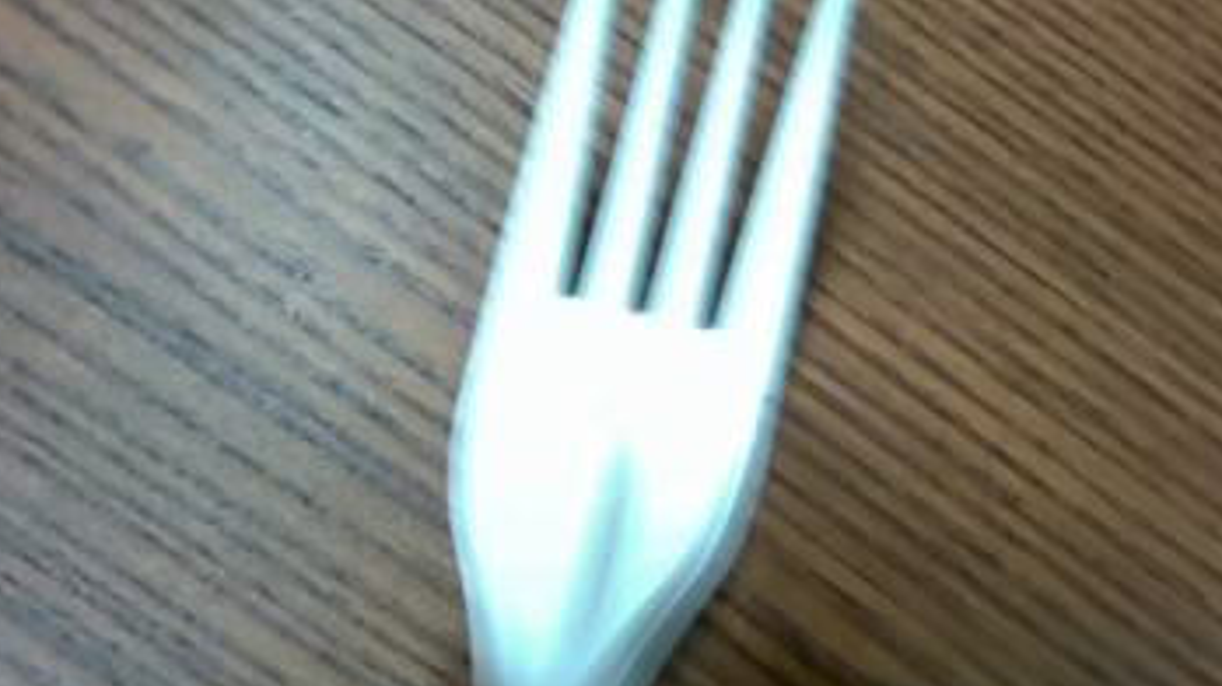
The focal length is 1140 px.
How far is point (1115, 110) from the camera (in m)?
0.112
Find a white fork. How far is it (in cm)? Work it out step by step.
Position in the image: (621, 379)
Endpoints: (457, 410), (756, 482)
Apparent size = √((756 − 457)² + (482 − 410)²) = 308 px
True size ≈ 2.8 cm
Distance = focal length × true size ÷ apparent size = 1140 × 2.8 ÷ 308 = 10.4 cm
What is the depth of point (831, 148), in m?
0.109
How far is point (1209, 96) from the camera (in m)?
0.112
